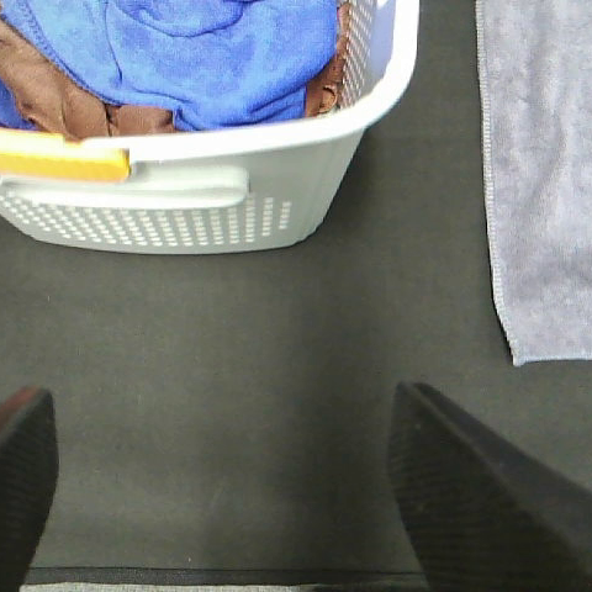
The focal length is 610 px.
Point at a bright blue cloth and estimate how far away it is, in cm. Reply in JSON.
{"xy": [218, 62], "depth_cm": 40.8}
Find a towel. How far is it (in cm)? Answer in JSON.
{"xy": [548, 61], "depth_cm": 46.4}
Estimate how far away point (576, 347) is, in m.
0.41
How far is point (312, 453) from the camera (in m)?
0.40
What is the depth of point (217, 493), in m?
0.39
